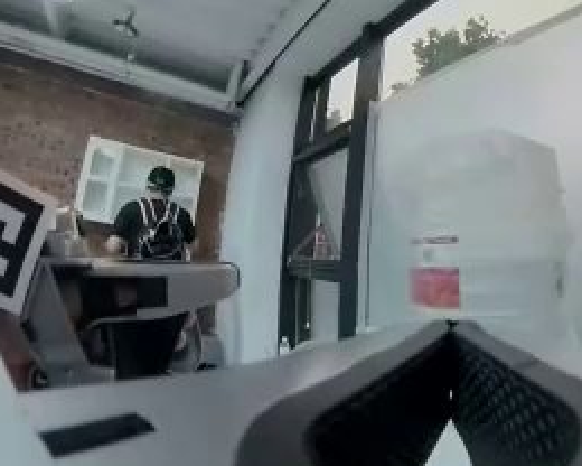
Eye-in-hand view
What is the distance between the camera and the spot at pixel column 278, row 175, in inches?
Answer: approximately 103.7in
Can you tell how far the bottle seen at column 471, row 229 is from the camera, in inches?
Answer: approximately 14.7in
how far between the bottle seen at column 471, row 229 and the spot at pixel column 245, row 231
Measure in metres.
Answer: approximately 2.353m
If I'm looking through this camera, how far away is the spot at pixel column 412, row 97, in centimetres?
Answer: approximately 146.9cm
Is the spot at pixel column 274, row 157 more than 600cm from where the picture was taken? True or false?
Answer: false
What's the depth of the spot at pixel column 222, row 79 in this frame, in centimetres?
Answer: approximately 349.5cm
